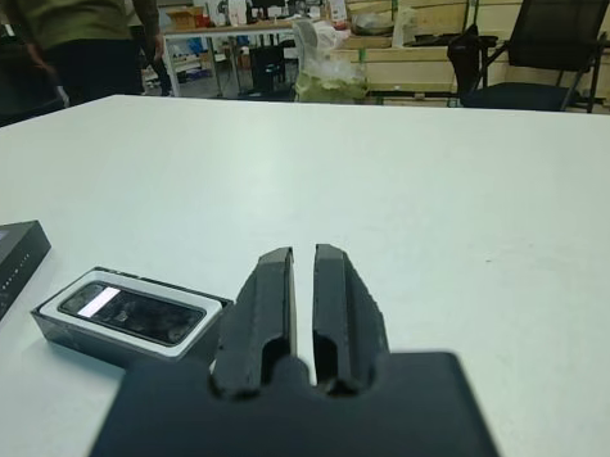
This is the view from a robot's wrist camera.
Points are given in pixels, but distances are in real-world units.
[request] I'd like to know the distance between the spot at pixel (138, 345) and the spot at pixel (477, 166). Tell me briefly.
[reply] It comes to 0.38 m.
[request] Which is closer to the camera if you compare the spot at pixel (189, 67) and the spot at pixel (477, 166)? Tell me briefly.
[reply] It looks like the spot at pixel (477, 166) is nearer.
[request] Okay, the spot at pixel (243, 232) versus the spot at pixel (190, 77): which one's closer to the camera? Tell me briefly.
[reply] Should be the spot at pixel (243, 232).
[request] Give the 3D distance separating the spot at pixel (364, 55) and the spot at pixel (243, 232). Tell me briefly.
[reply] ~2.82 m
